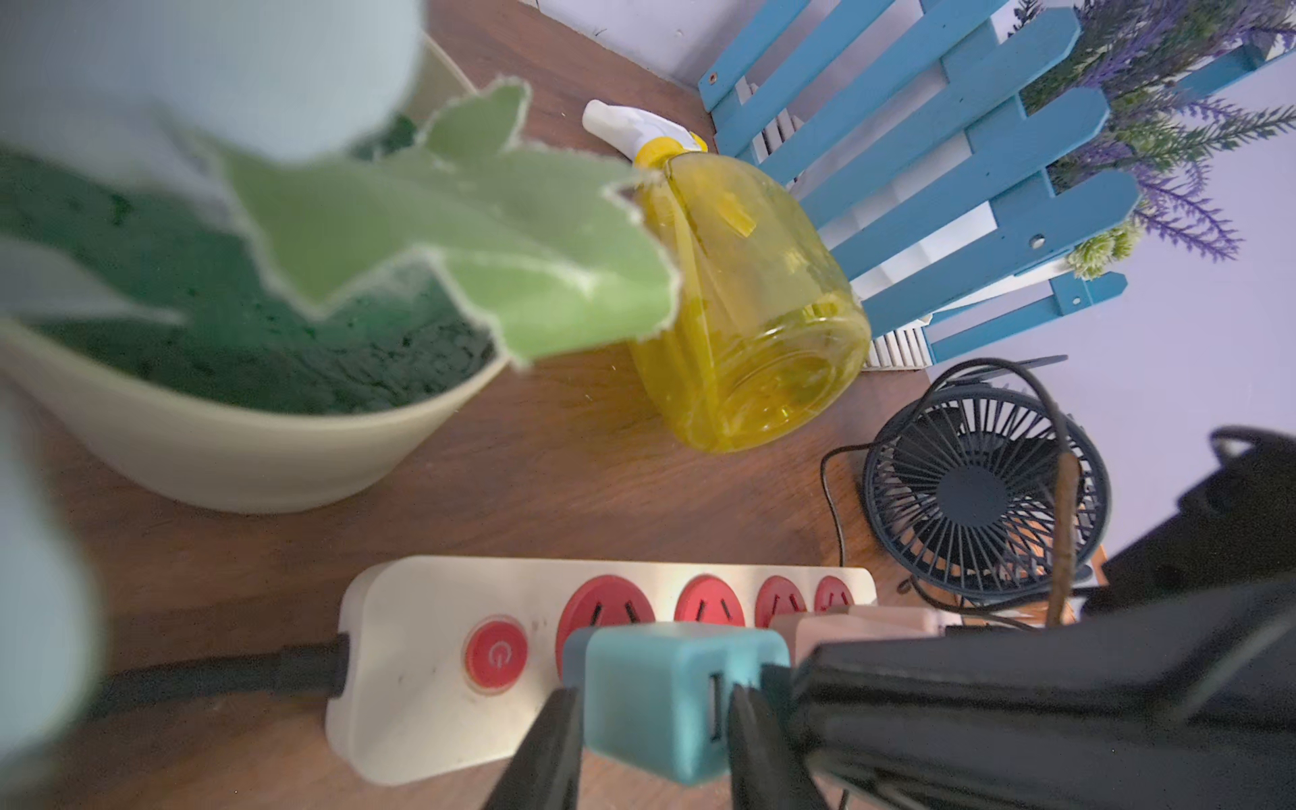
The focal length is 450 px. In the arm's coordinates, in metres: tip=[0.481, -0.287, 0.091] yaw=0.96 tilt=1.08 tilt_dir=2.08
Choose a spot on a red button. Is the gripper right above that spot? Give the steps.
Red button: pixel (497, 655)
Where the gripper would land: (586, 683)
Error right in the image ≈ -0.015 m
Error up in the image ≈ 0.005 m
Image right, in the arm's axes = (cos(yaw), sin(yaw)) = (cos(0.96), sin(0.96)) = (0.574, 0.819)
Image up, in the arm's axes = (-sin(yaw), cos(yaw)) = (-0.819, 0.574)
Move = error right × image right + error up × image up = -0.015 × (0.574, 0.819) + 0.005 × (-0.819, 0.574) = (-0.013, -0.009) m
Target = tip + move = (0.481, -0.287) + (-0.013, -0.009) = (0.468, -0.296) m
Length of the move = √((-0.013)² + (-0.009)²) = 0.016 m
Lined up (within 0.02 m)? 0.016 < 0.02, so yes
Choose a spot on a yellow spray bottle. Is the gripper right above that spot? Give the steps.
Yellow spray bottle: pixel (758, 336)
Where the gripper would land: (586, 683)
Error right in the image ≈ 0.054 m
Error up in the image ≈ 0.109 m
Image right, in the arm's axes = (cos(yaw), sin(yaw)) = (cos(0.96), sin(0.96)) = (0.574, 0.819)
Image up, in the arm's axes = (-sin(yaw), cos(yaw)) = (-0.819, 0.574)
Move = error right × image right + error up × image up = 0.054 × (0.574, 0.819) + 0.109 × (-0.819, 0.574) = (-0.058, 0.107) m
Target = tip + move = (0.481, -0.287) + (-0.058, 0.107) = (0.423, -0.180) m
Length of the move = √((-0.058)² + 0.107²) = 0.122 m
Lined up (within 0.02 m)? 0.122 ≥ 0.02, so no
